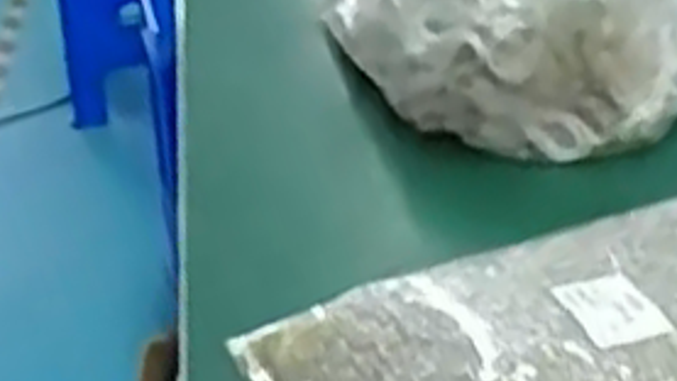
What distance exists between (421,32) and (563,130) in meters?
0.089

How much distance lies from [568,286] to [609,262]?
2.5cm

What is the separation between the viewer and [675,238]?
618 mm

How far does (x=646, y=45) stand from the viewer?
78.5 cm

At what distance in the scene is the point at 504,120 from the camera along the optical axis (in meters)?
0.777

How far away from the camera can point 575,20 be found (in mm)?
741

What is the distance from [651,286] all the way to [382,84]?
0.314 metres

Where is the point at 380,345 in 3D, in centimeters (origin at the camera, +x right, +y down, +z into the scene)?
(1.6, 5.9, 57.9)

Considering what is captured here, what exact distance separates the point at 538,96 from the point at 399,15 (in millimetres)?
95

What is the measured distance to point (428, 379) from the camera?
54.7cm

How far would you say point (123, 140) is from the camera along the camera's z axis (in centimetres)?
289.8

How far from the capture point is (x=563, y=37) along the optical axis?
74.7cm

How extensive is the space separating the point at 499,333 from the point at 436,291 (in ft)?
0.155

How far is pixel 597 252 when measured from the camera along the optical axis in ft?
2.007

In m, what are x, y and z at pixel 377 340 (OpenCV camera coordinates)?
(0.015, 0.057, 0.581)

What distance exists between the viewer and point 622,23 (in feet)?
2.501

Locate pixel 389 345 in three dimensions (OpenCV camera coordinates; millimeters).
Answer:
(20, 59, 577)
